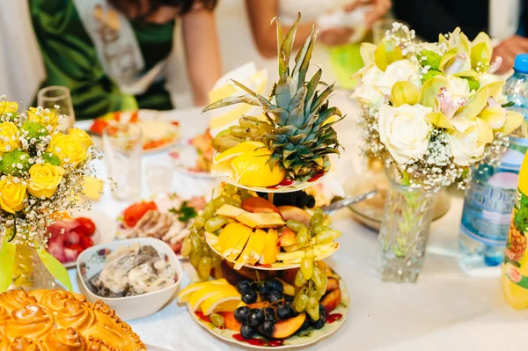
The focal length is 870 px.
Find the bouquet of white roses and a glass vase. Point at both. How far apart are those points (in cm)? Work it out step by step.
Bouquet of white roses: at (433, 106), depth: about 140.4 cm
Glass vase: at (404, 230), depth: about 154.6 cm
Offset across the image: about 20.9 cm
Depth offset = 154.6 - 140.4 = 14.2 cm
Total distance = sqrt(offset across the image^2 + depth offset^2) = sqrt(20.9^2 + 14.2^2) = 25.3 cm
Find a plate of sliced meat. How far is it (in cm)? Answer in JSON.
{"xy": [160, 219], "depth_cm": 163.3}
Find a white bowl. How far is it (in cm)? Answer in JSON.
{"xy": [128, 303], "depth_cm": 141.0}
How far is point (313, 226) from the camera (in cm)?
140.8
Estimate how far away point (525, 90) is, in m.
1.503
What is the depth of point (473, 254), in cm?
162.7
